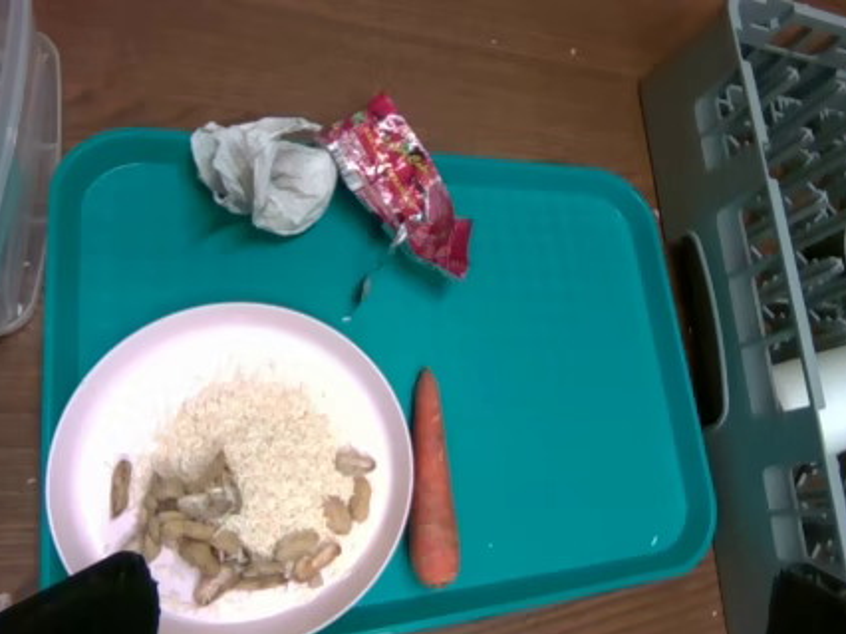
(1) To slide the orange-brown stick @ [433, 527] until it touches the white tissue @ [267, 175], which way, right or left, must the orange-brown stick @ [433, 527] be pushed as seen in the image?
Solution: Left.
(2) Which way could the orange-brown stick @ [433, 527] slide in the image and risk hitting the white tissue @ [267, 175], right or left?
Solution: Left.
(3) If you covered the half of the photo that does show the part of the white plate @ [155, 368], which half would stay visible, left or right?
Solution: Right.
